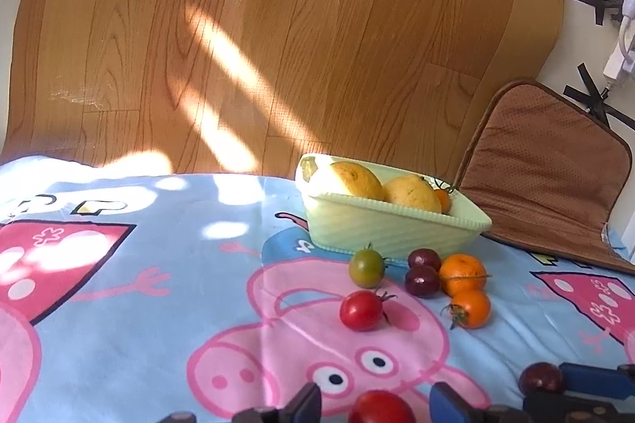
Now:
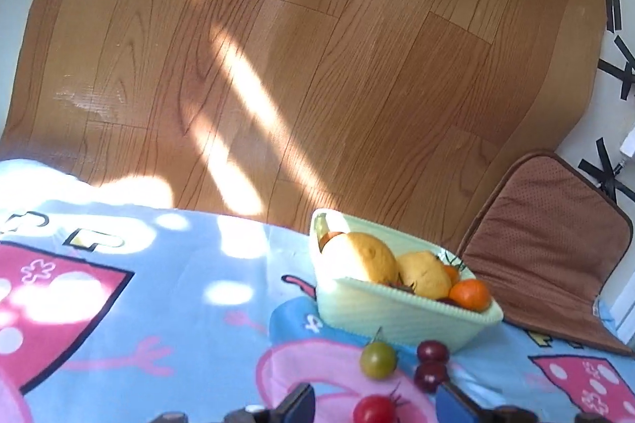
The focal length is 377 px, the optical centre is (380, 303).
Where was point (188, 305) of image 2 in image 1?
[185, 242]
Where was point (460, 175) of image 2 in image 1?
[444, 110]
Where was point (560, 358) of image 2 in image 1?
[566, 275]
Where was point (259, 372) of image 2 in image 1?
[251, 285]
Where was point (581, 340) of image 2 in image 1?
[588, 260]
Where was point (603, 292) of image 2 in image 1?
[611, 219]
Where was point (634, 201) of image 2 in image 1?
[627, 124]
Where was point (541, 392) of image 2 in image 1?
[545, 300]
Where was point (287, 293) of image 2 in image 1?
[280, 225]
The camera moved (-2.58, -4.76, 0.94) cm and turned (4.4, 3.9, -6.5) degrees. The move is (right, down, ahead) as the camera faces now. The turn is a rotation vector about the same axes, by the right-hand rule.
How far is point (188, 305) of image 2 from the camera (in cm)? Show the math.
In image 1: (185, 242)
Lens distortion: too large to triangulate
Depth by eye ≈ 24.8 cm
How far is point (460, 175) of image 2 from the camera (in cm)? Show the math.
In image 1: (444, 110)
Lens distortion: too large to triangulate
Depth by eye ≈ 49.8 cm
